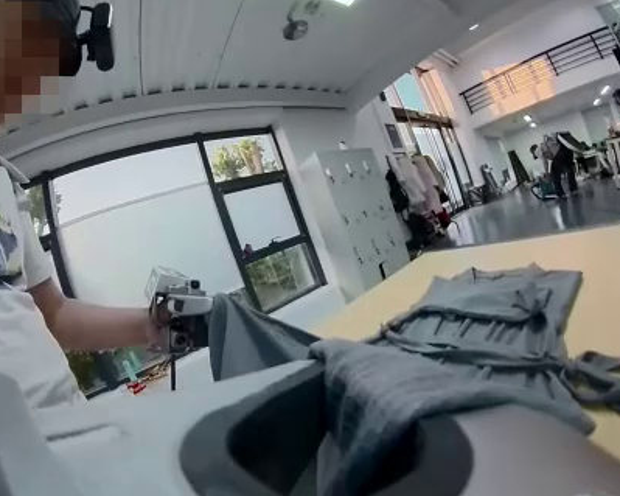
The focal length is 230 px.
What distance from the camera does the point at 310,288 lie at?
3001mm

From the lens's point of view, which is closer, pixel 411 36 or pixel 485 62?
pixel 411 36

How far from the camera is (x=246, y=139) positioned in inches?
109.66

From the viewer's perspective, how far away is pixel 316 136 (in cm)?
294.1

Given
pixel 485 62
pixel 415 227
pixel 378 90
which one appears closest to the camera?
pixel 378 90

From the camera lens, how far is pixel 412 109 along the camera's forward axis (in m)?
4.784

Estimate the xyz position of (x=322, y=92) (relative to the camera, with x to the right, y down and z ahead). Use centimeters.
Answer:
(13.6, -219.2, 295.0)

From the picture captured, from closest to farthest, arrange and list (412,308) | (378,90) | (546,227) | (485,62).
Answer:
(412,308) → (546,227) → (378,90) → (485,62)

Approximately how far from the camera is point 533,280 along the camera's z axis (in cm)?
44.4

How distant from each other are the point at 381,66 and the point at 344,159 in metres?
1.487

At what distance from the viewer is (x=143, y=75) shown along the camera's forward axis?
5.232 ft

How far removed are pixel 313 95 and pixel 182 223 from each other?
2.312 m

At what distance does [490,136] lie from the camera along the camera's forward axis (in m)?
5.254

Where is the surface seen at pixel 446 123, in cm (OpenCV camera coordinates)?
(361.5, -339.5, 523.9)

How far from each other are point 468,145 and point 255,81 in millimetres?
5728

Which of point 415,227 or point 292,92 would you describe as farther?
point 415,227

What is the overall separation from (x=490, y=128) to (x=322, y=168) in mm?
6433

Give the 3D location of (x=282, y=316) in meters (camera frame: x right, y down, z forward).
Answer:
(-0.300, 0.718, 2.415)

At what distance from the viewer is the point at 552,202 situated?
269.1 cm

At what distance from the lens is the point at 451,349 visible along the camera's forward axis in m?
0.375

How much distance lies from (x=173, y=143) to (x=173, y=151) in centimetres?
9.4

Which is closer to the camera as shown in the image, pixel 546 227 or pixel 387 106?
pixel 546 227

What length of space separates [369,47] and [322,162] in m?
1.532
